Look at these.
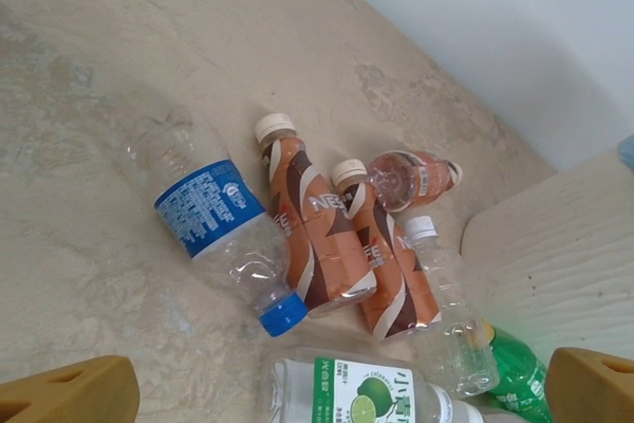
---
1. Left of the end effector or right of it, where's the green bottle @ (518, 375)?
Right.
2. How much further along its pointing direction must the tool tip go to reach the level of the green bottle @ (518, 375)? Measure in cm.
Roughly 21.9 centimetres.
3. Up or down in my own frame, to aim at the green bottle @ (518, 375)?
Down.
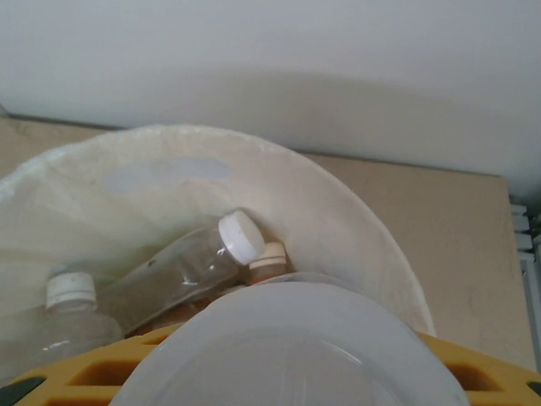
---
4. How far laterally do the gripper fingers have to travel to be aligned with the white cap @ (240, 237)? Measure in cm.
Left by 3.3 centimetres.
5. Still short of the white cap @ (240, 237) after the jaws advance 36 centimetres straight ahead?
No.
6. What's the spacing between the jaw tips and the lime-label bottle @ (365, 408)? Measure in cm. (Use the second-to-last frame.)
Roughly 20.8 centimetres.
